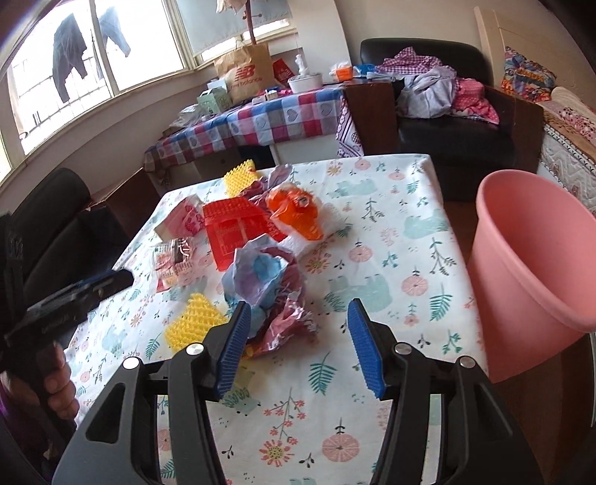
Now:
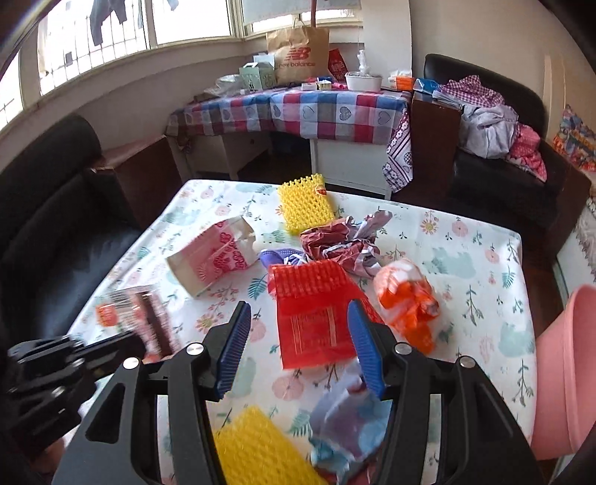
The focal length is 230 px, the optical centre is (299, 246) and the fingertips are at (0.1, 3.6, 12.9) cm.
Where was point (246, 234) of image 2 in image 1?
[200, 203]
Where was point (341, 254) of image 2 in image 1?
[258, 200]
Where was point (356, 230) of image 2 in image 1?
[267, 183]
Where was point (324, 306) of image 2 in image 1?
[234, 218]
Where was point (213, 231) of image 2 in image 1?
[180, 205]
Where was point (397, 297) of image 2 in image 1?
[276, 201]
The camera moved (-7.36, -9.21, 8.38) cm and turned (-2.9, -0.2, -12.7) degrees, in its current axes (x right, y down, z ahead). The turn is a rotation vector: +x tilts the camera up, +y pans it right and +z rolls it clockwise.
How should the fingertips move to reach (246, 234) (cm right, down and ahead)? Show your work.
Same point in image 1: (200, 203)
Lens distortion: too large to triangulate
Depth by eye: about 21.8 cm
Right of the camera = (x - centre x) * depth / focal length = (246 - 299) * 21.8 / 230 = -5.0 cm
Down from the camera = (y - centre y) * depth / focal length = (234 - 246) * 21.8 / 230 = -1.1 cm
Offset = (right, down, depth) - fingertips = (-5.0, -1.1, 21.8) - (0.1, 3.6, 12.9) = (-5.1, -4.7, 8.9) cm
Is that point where the fingertips would close? no
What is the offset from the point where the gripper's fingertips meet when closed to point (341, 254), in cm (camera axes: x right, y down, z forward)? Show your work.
Same point in image 1: (258, 200)
Lens distortion: small
Without the rotation = (258, 200) rotated by (2.9, 0.2, 12.7) degrees = (271, 180)
Shift in y = 180 - 254 = -74 px
Pixels from centre = 180 - 246 = -66 px
Depth = (focal length * move down - pixels from centre * move ahead) / shift = (230 * (-9.21) - (-66) * 8.38) / (-74) = (-2118.3 - (-553.08)) / (-74) = -1565.22 / (-74) = 21.2 cm
Right of the camera = (x - centre x) * depth / focal length = (341 - 299) * 21.2 / 230 = 3.9 cm
Down from the camera = (y - centre y) * depth / focal length = (254 - 246) * 21.2 / 230 = 0.7 cm
Offset = (right, down, depth) - fingertips = (3.9, 0.7, 21.2) - (0.1, 3.6, 12.9) = (3.8, -2.9, 8.3) cm
Is that point where the fingertips would close? no
